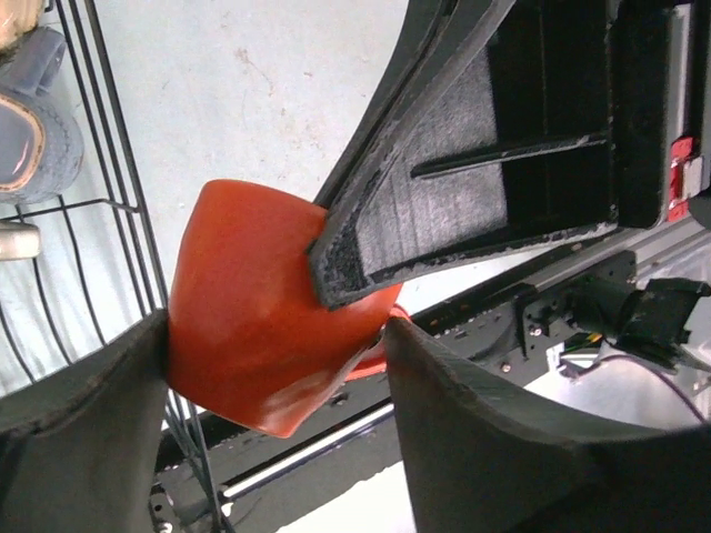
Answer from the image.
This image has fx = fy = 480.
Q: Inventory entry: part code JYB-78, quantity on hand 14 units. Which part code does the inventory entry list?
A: The inventory entry lists part code JYB-78.
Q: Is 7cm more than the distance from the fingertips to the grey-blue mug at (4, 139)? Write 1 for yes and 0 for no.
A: 0
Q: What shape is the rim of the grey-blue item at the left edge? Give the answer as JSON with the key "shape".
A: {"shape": "round"}
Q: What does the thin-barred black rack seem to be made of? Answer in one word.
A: Metal
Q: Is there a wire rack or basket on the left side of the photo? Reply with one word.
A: Yes
